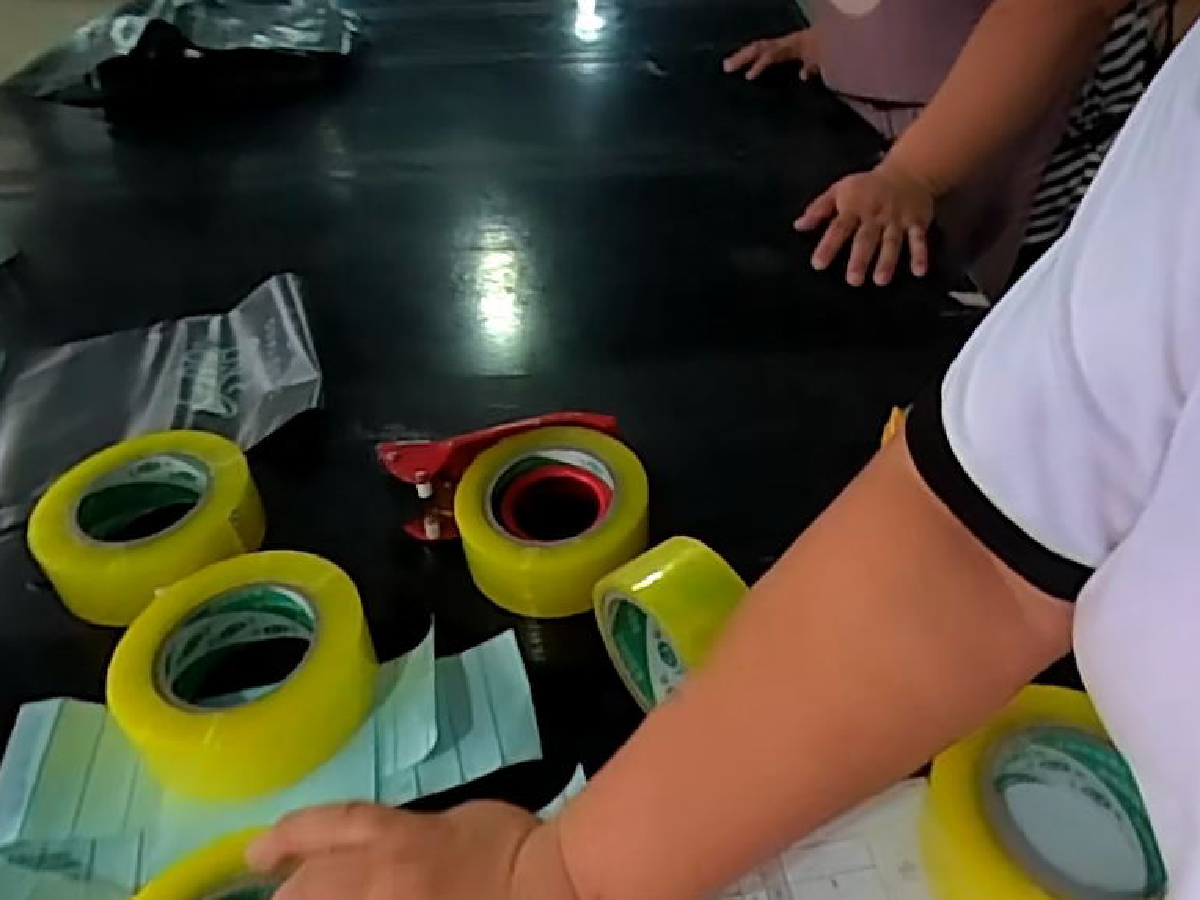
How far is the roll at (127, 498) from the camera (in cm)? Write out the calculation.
Edges: (44, 576), (246, 458)
True size ≈ 15.4 cm
Size in pixels = √((246 - 44)² + (576 - 458)²) = 234 px
Focal length ≈ 920 px
Distance from the camera = focal length · true size / size in pixels = 920 · 15.4 / 234 = 60.5 cm
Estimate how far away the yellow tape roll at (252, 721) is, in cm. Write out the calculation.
Edges: (105, 680), (376, 678)
True size ≈ 15.1 cm
Size in pixels = √((376 - 105)² + (680 - 678)²) = 271 px
Distance from the camera = focal length · true size / size in pixels = 920 · 15.1 / 271 = 51.3 cm
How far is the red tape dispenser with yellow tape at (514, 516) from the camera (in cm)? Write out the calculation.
Edges: (381, 463), (642, 463)
True size ≈ 16.8 cm
Size in pixels = 642 - 381 = 261 px
Distance from the camera = focal length · true size / size in pixels = 920 · 16.8 / 261 = 59.2 cm
